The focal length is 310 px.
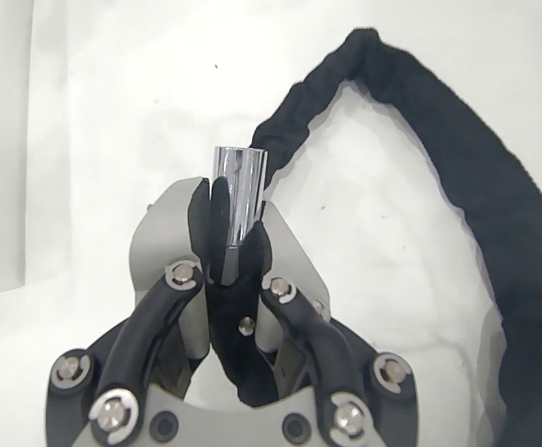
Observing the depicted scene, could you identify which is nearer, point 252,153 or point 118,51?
point 252,153

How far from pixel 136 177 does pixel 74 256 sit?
59 millimetres

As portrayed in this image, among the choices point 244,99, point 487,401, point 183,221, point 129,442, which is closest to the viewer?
point 129,442

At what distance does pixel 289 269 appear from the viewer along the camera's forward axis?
9.7cm

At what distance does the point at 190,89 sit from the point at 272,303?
16.8cm

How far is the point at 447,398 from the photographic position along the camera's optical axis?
0.479 ft

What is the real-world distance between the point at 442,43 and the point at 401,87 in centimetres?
6.6

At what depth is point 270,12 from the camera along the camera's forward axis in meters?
0.214

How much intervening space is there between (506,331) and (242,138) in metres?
0.161

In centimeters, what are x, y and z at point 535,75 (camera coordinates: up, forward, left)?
(8.8, 19.0, -15.8)

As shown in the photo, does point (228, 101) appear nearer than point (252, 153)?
No

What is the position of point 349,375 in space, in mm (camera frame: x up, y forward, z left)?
(-33, 71, -17)

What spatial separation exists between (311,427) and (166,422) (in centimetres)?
2.9

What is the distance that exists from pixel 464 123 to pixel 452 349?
10.4 cm

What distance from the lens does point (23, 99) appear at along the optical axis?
204 millimetres

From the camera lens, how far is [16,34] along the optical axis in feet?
0.686

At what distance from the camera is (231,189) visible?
4.18 inches

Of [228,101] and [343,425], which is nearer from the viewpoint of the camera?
[343,425]

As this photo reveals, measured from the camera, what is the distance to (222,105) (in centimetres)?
19.4

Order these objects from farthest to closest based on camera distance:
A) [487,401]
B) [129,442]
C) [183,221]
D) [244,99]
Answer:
[244,99]
[487,401]
[183,221]
[129,442]

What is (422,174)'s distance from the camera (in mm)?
175

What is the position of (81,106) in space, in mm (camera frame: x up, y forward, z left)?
(83, 201, 134)

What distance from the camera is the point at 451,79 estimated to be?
19.2 centimetres
